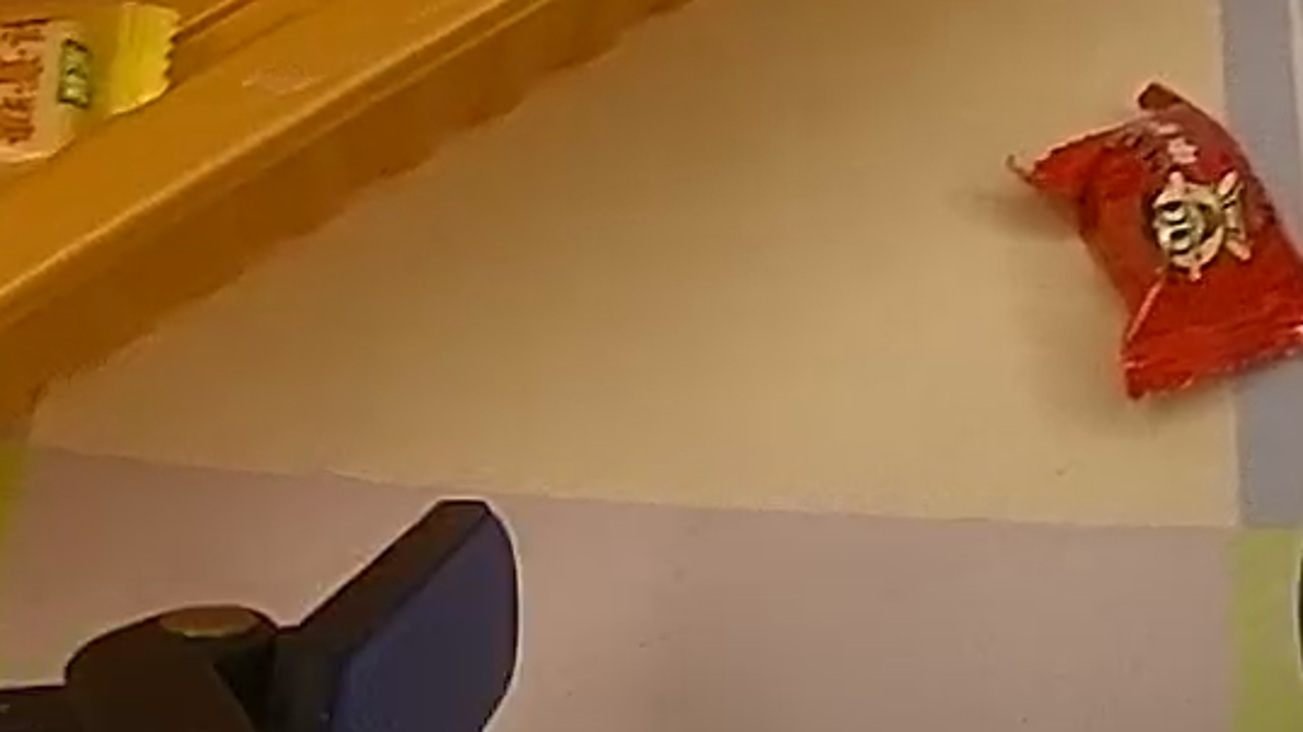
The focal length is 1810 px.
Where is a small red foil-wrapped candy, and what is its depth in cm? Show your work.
Pixel: (1168, 197)
Opposite edges: (1118, 122), (1237, 368)
Span in the image = √((1237 - 1118)² + (368 - 122)²) = 273 px
True span ≈ 3.3 cm
Depth = focal length × true span / span in the image = 1810 × 3.3 / 273 = 21.9 cm
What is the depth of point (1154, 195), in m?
0.211
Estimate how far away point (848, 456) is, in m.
0.209
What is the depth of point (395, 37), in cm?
15.7
